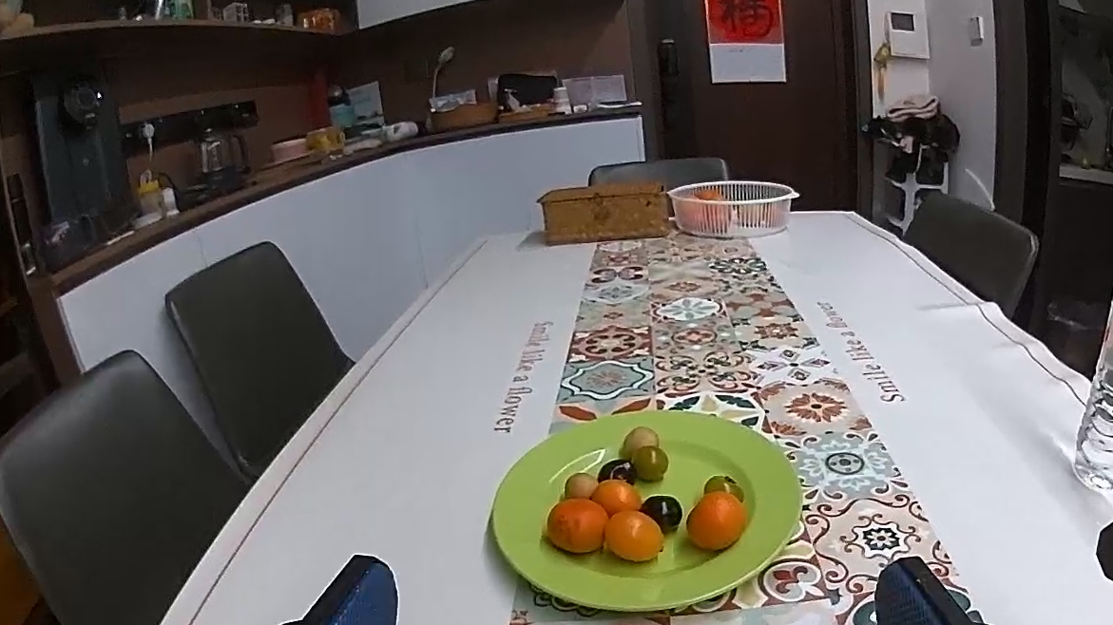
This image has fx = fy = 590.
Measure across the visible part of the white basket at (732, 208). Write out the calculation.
Real size: about 23.7 cm
Edge pixels: (672, 209), (790, 209)
Size in the image = 790 - 672 = 118 px
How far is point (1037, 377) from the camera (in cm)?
54.1
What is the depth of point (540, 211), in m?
2.05
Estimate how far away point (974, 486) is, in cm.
40.3
